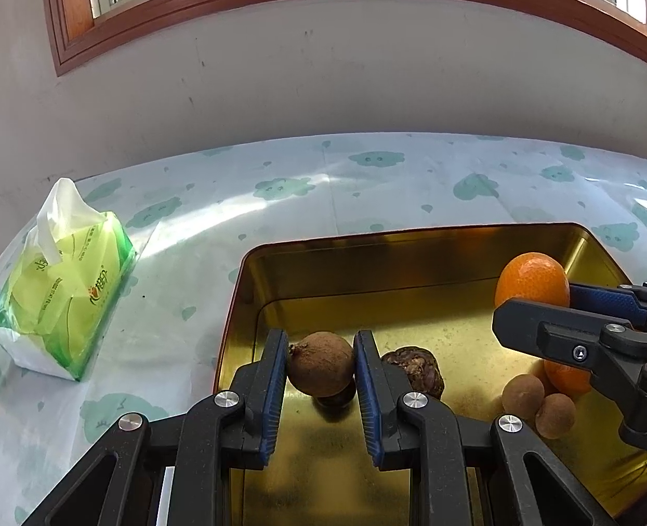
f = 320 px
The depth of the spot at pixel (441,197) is 30 centimetres.
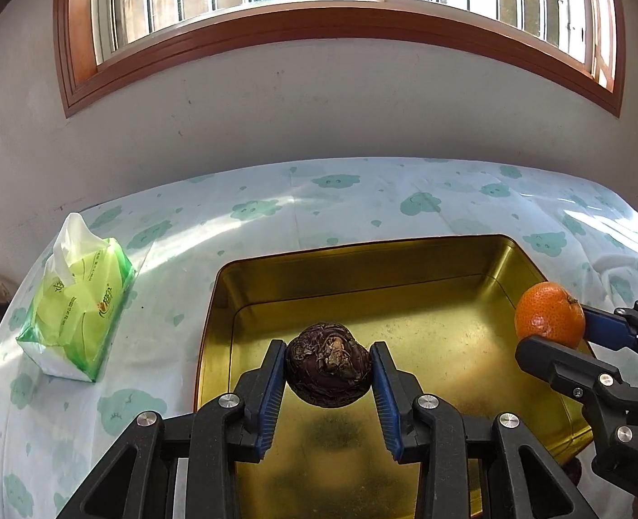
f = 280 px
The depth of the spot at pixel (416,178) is 39 centimetres.
